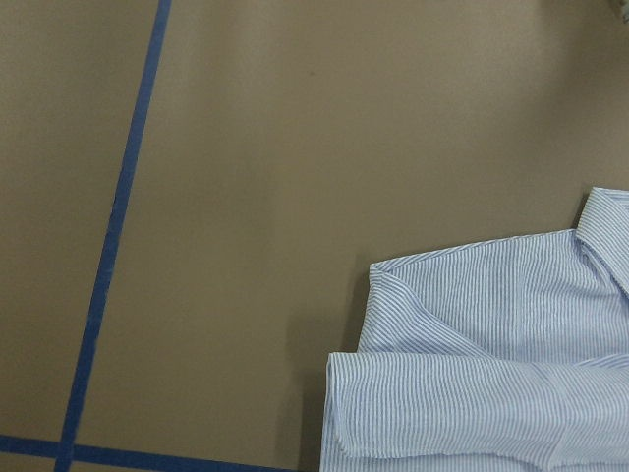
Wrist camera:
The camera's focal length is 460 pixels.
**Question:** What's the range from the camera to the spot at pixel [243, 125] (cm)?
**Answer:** 33.6

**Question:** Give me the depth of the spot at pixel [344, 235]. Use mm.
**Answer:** 323

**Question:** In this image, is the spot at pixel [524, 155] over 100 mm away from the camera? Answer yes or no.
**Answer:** Yes

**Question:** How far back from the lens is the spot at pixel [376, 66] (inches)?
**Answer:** 13.9

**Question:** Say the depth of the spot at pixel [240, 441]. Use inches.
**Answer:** 11.4

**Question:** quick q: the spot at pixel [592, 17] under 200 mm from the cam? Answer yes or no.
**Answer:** No

